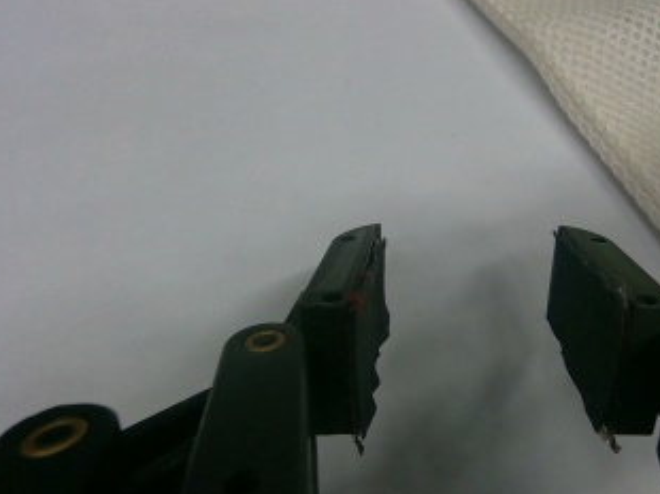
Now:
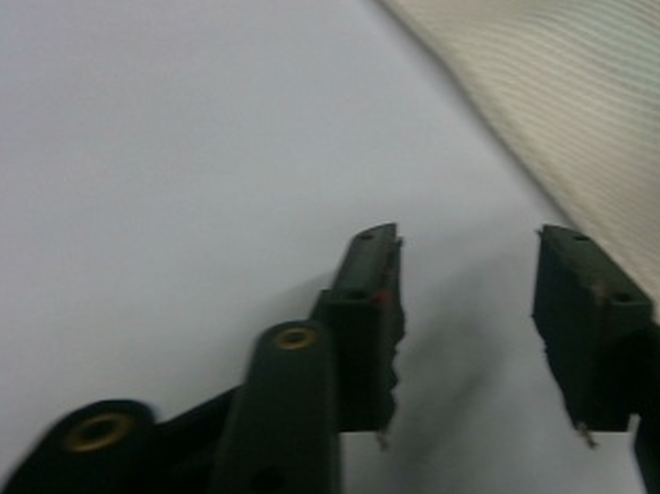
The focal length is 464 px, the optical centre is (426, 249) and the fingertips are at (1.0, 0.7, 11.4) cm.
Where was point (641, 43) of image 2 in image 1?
out of view
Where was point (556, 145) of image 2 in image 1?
[638, 142]
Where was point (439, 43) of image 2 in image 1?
[521, 34]
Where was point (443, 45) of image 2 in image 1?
[525, 37]
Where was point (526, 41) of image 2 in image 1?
[611, 36]
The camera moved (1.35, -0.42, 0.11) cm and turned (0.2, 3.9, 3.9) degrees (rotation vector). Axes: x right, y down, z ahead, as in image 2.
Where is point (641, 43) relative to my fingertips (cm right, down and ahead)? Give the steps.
In image 1: out of view, so can't triangulate
Depth by eye ≈ 18.1 cm
Right of the camera = (x − centre x) × depth / focal length = (641 − 426) × 18.1 / 464 = 8.4 cm
Down from the camera = (y − centre y) × depth / focal length = (43 − 249) × 18.1 / 464 = -8.0 cm
Offset = (right, down, depth) − fingertips = (8.4, -8.0, 18.1) − (1.0, 0.7, 11.4) = (7.4, -8.7, 6.7) cm
Between the fingers? no
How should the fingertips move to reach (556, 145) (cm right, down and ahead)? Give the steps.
In image 1: (638, 142)
Lens distortion: small
Without the rotation = (638, 142) rotated by (-0.2, -3.9, -3.9) degrees = (593, 134)
Shift in x = 593 − 556 = 37 px
Pixels from centre = 593 − 426 = 167 px
Depth = (focal length × move right − pixels from centre × move ahead) / shift = (464 × 1.35 − 167 × 0.11) / 37 = (626.4 − 18.37) / 37 = 608.03 / 37 = 16.4 cm
Right of the camera = (x − centre x) × depth / focal length = (556 − 426) × 16.4 / 464 = 4.6 cm
Down from the camera = (y − centre y) × depth / focal length = (145 − 249) × 16.4 / 464 = -3.7 cm
Offset = (right, down, depth) − fingertips = (4.6, -3.7, 16.4) − (1.0, 0.7, 11.4) = (3.6, -4.4, 5.0) cm
Between the fingers? no
